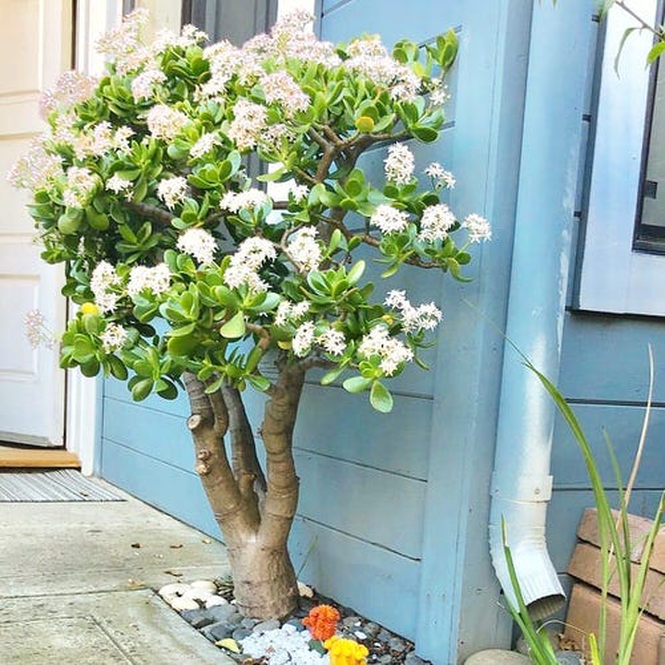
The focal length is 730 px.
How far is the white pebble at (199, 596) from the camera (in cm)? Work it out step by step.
Edge pixels: (184, 593), (208, 598)
Actual span ≈ 5.8 cm
Span in the image = √((208 − 184)² + (598 − 593)²) = 25 px
Distance from the camera = focal length × actual span ÷ span in the image = 730 × 5.8 ÷ 25 = 169.4 cm
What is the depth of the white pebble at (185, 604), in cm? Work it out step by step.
Edge pixels: (171, 606), (197, 602)
Actual span ≈ 6.0 cm
Span in the image = √((197 − 171)² + (606 − 602)²) = 26 px
Distance from the camera = focal length × actual span ÷ span in the image = 730 × 6.0 ÷ 26 = 168.5 cm
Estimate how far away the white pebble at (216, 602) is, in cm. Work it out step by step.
Edge pixels: (205, 606), (227, 601)
Actual span ≈ 5.1 cm
Span in the image = √((227 − 205)² + (606 − 601)²) = 23 px
Distance from the camera = focal length × actual span ÷ span in the image = 730 × 5.1 ÷ 23 = 161.9 cm
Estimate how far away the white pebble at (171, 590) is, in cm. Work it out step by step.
Edge pixels: (158, 593), (187, 587)
Actual span ≈ 7.1 cm
Span in the image = √((187 − 158)² + (593 − 587)²) = 30 px
Distance from the camera = focal length × actual span ÷ span in the image = 730 × 7.1 ÷ 30 = 172.8 cm
